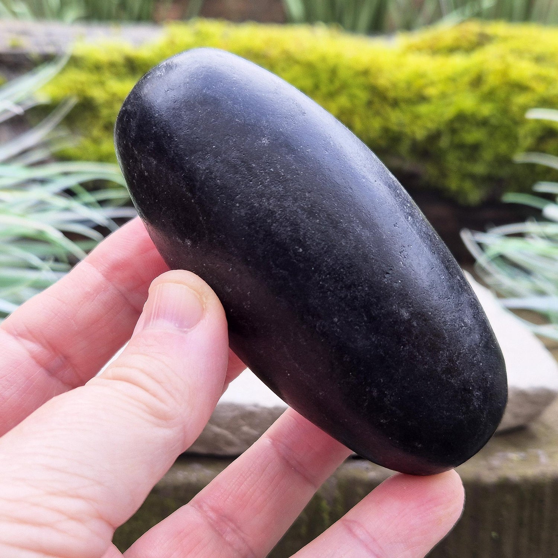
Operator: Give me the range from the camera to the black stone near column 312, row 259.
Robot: Maybe 18.0 centimeters.
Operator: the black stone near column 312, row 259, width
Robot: Probably around 5.0 centimeters.
